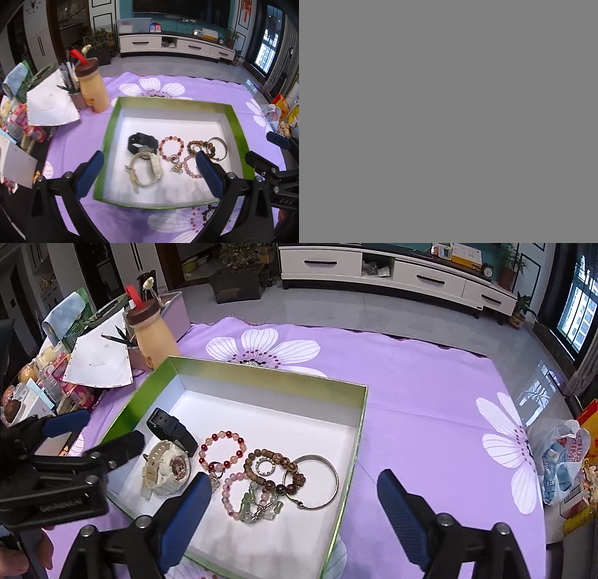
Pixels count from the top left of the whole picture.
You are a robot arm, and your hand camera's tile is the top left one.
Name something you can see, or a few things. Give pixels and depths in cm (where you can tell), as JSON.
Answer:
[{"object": "red-and-pink bead bracelet", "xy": [171, 149]}, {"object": "cream watch", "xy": [147, 168], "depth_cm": 21.7}, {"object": "purple flowered tablecloth", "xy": [78, 142], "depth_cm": 24.5}, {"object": "pink bead bracelet", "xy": [188, 167]}, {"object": "green-sided box", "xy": [110, 131], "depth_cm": 20.1}, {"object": "brown bead bracelet", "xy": [200, 145]}]

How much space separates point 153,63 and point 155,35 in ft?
1.442

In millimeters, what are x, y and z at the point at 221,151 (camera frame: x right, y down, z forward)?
(178, 80, 235)

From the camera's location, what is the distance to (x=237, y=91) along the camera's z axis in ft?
1.330

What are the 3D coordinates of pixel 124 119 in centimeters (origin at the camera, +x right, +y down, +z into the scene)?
(-6.4, 0.1, 29.1)

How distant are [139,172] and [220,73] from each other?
1887 millimetres

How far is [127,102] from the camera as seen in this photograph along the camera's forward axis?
25.3 cm

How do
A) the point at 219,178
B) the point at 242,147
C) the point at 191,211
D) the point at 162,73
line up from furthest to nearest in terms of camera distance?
1. the point at 162,73
2. the point at 242,147
3. the point at 191,211
4. the point at 219,178

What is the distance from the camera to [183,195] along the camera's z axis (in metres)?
0.180

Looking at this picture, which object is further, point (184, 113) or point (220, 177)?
point (184, 113)

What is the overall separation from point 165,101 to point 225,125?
0.585ft

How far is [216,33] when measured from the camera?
1.399 meters

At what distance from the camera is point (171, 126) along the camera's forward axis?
28.2cm

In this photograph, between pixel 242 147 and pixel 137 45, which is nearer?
pixel 242 147

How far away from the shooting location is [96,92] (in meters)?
0.261

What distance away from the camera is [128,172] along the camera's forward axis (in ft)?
0.689

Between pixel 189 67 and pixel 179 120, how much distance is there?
1.448 m

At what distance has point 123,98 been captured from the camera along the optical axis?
24.3cm
